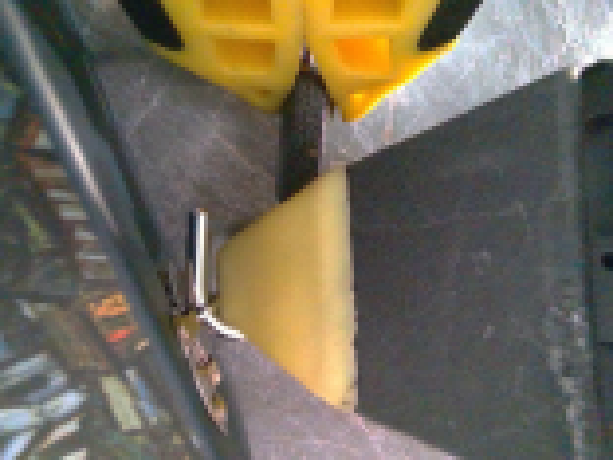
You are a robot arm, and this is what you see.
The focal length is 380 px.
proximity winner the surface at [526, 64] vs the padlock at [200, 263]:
the padlock at [200, 263]
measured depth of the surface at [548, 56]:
14.2 cm
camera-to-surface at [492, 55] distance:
13.4 cm
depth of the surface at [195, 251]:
7.9 cm
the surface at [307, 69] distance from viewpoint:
7.0 cm
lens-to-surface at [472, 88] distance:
13.5 cm
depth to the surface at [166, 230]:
11.3 cm
